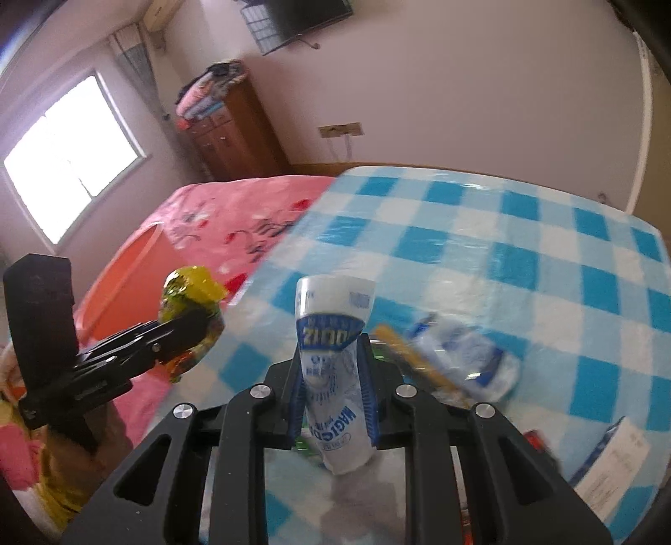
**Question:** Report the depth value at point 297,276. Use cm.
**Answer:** 32.6 cm.

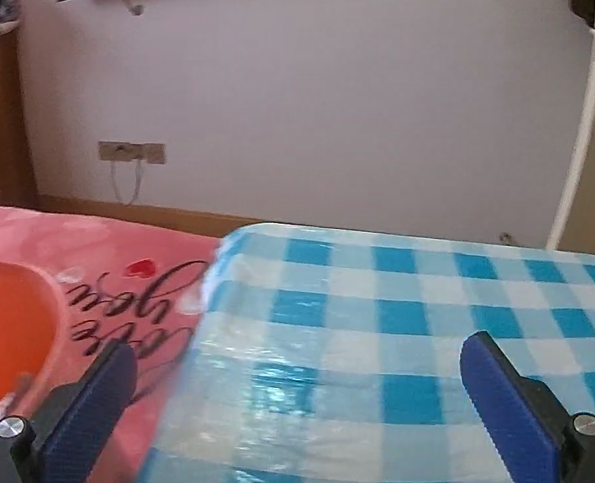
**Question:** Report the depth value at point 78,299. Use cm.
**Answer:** 56.6 cm.

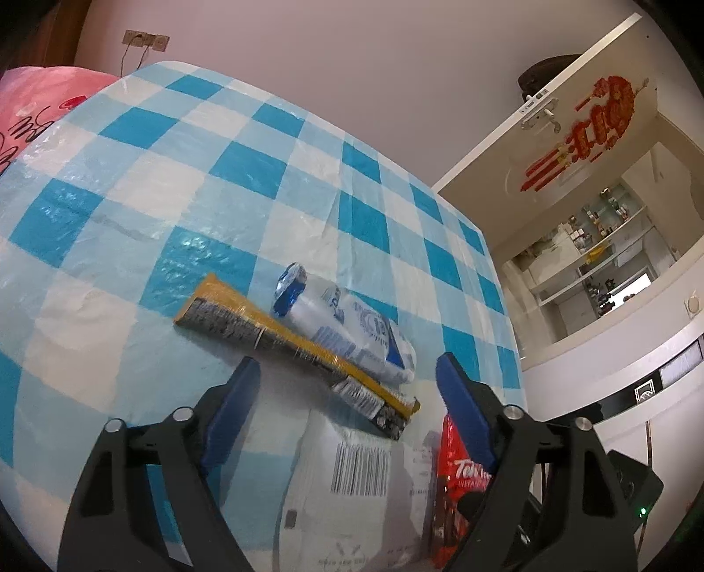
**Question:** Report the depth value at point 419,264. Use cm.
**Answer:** 26.6 cm.

